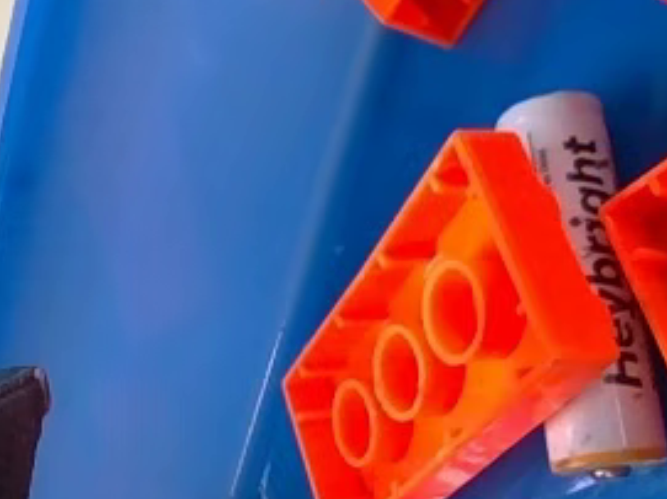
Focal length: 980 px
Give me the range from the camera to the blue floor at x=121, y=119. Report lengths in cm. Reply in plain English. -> I'd say 16.4 centimetres.
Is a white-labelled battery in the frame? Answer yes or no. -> Yes.
